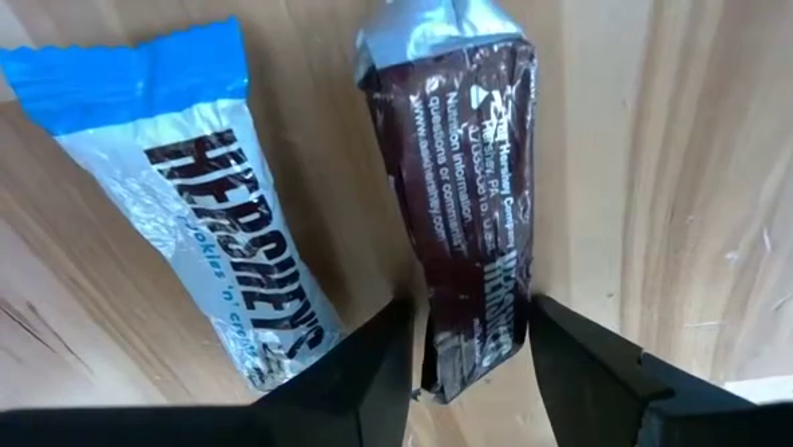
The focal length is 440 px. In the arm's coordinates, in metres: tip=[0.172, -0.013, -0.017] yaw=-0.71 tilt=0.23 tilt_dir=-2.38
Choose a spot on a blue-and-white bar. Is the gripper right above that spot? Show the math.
Blue-and-white bar: pixel (201, 201)
Where the gripper would land: (478, 314)
Gap right in the picture ~ -0.049 m
Gap up in the picture ~ 0.041 m
Picture right, in the arm's axes = (cos(yaw), sin(yaw)) = (cos(-0.71), sin(-0.71)) = (0.758, -0.652)
Picture up, in the arm's axes = (-sin(yaw), cos(yaw)) = (0.652, 0.758)
Move = gap right * picture right + gap up * picture up = -0.049 * (0.758, -0.652) + 0.041 * (0.652, 0.758) = (-0.010, 0.063) m
New position = tip + move = (0.172, -0.013) + (-0.010, 0.063) = (0.162, 0.050) m
Distance to move = sqrt((-0.010)**2 + 0.063**2) = 0.064 m
Lined up (within 0.02 m)? 0.064 >= 0.02, so no
